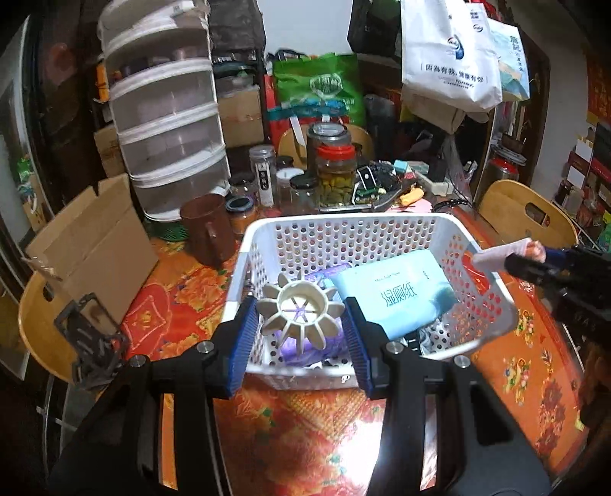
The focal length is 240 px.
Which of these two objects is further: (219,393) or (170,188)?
(170,188)

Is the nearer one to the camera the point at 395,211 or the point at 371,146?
the point at 395,211

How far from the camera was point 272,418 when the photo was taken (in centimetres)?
21.9

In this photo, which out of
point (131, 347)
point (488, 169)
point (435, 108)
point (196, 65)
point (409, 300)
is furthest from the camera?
point (488, 169)

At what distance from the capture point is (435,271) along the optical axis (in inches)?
10.04

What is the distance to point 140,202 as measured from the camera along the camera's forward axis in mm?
451

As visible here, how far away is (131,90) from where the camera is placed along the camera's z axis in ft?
0.889

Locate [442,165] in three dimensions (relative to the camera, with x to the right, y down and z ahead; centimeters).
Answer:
(40.3, -21.5, 55.3)

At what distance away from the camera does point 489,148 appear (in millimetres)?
722

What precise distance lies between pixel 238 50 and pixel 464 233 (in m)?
0.897

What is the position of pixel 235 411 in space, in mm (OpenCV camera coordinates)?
(-79, 210, 224)

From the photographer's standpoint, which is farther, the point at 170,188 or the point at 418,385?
the point at 170,188

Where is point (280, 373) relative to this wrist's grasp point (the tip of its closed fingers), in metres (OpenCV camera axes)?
(-0.014, 0.066, 0.026)

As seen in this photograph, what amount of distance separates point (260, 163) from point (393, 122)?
0.793m

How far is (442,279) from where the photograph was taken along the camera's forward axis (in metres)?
0.246

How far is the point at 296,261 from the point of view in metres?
0.356

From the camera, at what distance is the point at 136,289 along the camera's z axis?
0.364 metres

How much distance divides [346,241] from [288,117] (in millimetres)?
735

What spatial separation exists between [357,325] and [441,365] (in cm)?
4.0

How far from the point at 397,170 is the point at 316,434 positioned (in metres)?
0.649

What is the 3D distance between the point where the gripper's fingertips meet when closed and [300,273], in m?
0.239

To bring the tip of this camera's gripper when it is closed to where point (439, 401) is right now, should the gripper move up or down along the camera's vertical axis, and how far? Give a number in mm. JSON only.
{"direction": "down", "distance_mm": 23}

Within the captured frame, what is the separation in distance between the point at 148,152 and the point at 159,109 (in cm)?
8.7

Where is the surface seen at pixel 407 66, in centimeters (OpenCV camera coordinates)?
(29.6, -47.6, 46.0)

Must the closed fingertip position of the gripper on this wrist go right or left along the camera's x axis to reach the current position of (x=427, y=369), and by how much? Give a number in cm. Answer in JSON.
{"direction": "right", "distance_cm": 4.6}

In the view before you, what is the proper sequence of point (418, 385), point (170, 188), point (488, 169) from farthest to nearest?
point (488, 169) → point (170, 188) → point (418, 385)

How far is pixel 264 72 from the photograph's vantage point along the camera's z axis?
0.731 meters
